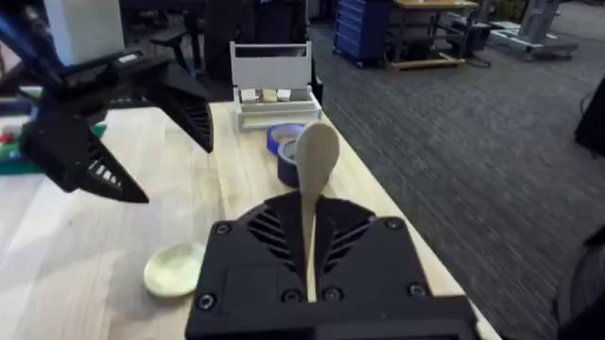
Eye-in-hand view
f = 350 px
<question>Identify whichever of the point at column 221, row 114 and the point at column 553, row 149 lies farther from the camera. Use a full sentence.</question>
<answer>Comparing the point at column 221, row 114 with the point at column 553, row 149, the object at greater depth is the point at column 553, row 149.</answer>
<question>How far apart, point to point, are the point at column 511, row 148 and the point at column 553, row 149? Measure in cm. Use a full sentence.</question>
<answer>The point at column 511, row 148 and the point at column 553, row 149 sit about 33 centimetres from each other.</answer>
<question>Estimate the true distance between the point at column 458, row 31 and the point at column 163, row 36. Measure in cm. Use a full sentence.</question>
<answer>Measured in 3D, the distance from the point at column 458, row 31 to the point at column 163, row 36 is 372 centimetres.</answer>
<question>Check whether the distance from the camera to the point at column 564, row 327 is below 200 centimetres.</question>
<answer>Yes</answer>
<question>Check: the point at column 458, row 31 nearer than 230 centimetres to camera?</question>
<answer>No</answer>
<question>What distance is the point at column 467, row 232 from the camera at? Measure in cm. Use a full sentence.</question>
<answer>The point at column 467, row 232 has a depth from the camera of 177 centimetres.</answer>
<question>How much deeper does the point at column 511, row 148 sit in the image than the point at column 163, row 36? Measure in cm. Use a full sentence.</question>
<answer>Seen from the camera, the point at column 511, row 148 lies further off than the point at column 163, row 36 by about 100 centimetres.</answer>
